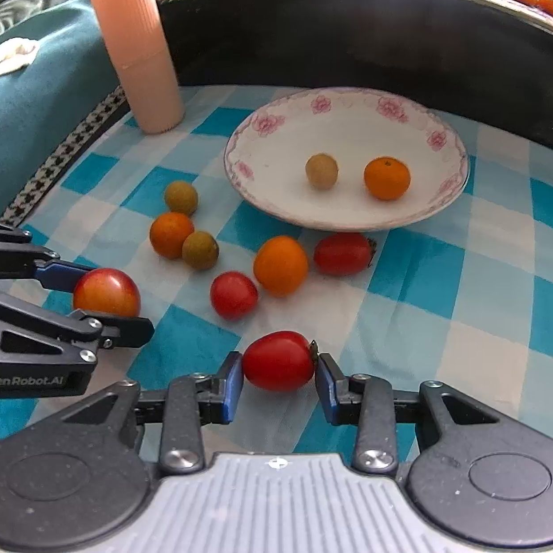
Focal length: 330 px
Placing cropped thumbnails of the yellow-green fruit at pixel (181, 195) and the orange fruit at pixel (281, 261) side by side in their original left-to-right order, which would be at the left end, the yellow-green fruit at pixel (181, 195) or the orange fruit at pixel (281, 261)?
the yellow-green fruit
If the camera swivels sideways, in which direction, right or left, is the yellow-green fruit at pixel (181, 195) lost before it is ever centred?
right
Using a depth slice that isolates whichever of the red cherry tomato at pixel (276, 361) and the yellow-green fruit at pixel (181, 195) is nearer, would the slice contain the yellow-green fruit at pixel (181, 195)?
no
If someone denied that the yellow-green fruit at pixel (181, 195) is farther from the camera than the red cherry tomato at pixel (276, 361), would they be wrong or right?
wrong
